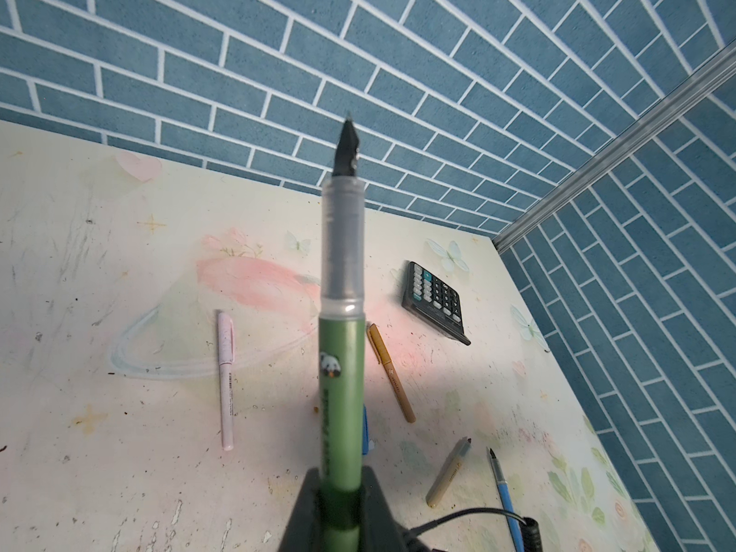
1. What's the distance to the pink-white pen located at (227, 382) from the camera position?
around 30 centimeters
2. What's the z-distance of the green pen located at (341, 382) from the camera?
around 7 centimeters
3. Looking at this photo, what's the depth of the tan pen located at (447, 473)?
around 40 centimeters
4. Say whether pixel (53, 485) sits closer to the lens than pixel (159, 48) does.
yes
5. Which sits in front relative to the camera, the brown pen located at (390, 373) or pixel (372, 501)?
pixel (372, 501)
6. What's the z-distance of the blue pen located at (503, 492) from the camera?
around 43 centimeters
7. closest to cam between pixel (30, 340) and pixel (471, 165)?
pixel (30, 340)
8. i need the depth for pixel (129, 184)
around 37 centimeters
